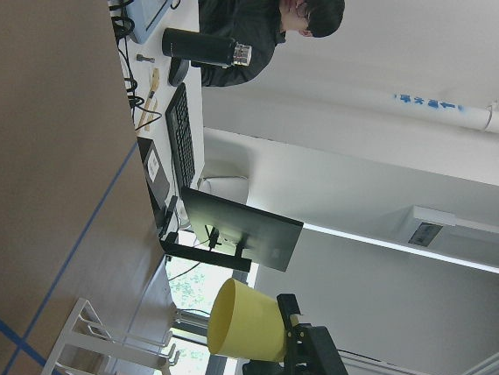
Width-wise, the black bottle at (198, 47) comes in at 70 millimetres.
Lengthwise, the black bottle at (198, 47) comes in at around 229 millimetres.
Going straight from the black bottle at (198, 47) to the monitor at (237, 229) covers 487 millimetres.
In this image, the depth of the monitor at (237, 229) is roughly 1131 millimetres.
